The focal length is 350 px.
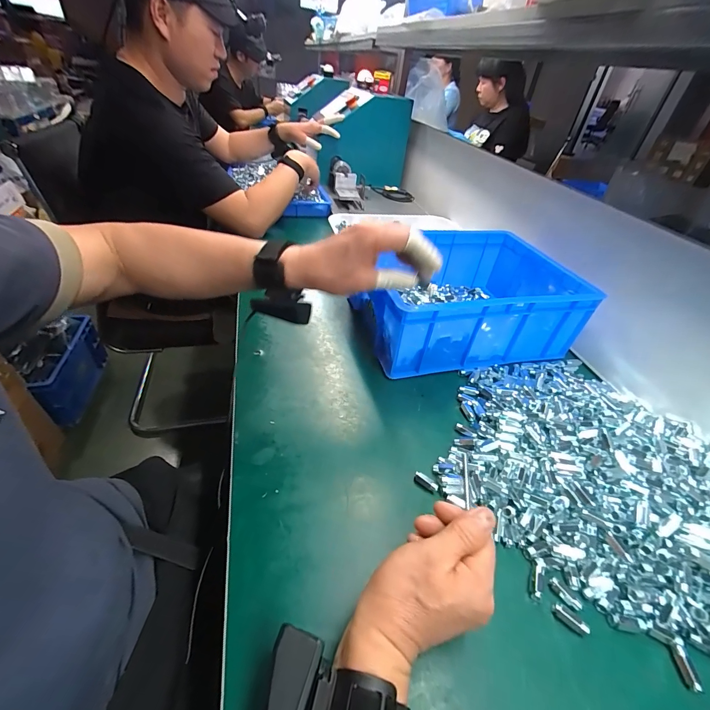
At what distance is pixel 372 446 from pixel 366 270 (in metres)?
0.213

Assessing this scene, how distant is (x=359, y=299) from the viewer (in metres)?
0.616

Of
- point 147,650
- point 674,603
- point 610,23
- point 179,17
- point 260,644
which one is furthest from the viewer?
point 179,17

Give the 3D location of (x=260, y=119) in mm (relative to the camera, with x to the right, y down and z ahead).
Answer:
(-547, -1370, 2004)

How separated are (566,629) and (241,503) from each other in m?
0.318

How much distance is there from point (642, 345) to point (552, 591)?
0.385m

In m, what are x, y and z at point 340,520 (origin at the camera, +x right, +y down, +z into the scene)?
(-0.015, 0.170, 0.355)

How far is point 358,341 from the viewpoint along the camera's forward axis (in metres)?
0.580

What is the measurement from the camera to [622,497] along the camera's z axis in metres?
0.356

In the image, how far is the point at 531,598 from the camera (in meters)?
0.315

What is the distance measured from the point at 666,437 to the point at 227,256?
0.565 m

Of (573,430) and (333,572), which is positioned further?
(573,430)

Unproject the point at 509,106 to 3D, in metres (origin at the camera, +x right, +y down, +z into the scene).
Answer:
(0.838, -1.352, 1.878)

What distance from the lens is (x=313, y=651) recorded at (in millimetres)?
228

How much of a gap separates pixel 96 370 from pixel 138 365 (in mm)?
171

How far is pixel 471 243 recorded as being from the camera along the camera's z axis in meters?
0.679

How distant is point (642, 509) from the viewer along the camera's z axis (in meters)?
0.342

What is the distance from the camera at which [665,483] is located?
14.17 inches

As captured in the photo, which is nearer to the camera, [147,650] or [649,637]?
[649,637]

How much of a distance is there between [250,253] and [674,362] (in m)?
0.571

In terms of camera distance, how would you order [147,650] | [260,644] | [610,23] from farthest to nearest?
[610,23], [147,650], [260,644]

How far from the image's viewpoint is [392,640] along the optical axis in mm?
229
